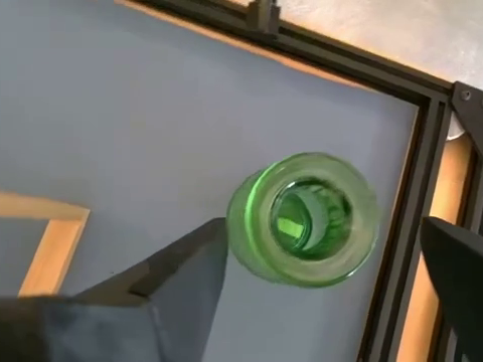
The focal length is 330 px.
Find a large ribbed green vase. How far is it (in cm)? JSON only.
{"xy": [303, 194], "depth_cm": 13.9}
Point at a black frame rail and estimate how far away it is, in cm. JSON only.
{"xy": [252, 23], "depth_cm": 24.9}
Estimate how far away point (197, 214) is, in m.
0.243
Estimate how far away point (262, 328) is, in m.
0.237
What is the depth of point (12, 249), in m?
0.222
